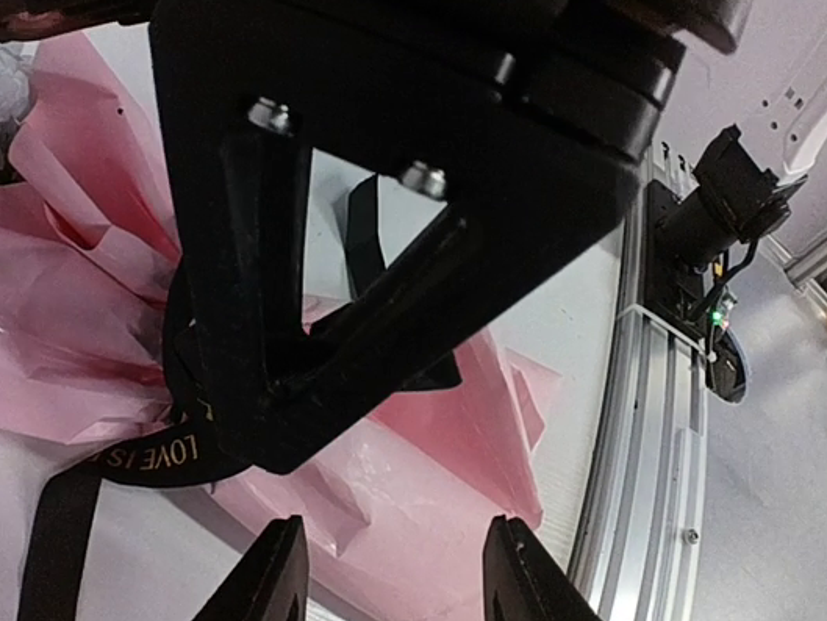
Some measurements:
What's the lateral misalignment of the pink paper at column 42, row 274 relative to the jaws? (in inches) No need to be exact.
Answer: 5 inches left
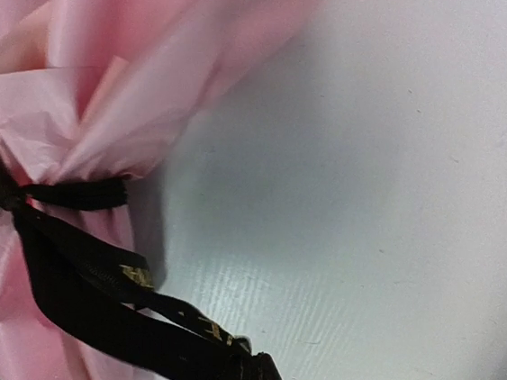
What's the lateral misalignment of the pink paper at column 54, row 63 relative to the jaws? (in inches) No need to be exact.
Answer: 3 inches left
